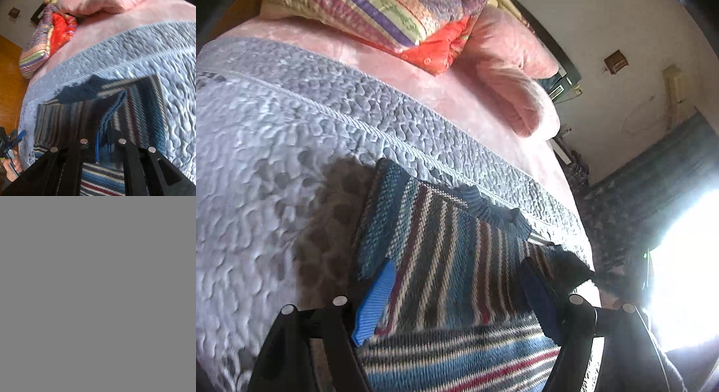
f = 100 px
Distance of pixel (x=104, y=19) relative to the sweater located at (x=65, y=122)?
52.6 centimeters
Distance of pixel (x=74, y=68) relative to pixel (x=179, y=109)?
34.8 centimeters
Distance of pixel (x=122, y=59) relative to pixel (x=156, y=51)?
9.1 centimeters
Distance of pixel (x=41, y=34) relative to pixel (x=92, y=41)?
40.7 centimeters
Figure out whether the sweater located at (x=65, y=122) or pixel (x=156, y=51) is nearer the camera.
Pixel (x=156, y=51)
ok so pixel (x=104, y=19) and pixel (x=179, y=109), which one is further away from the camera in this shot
Pixel (x=104, y=19)
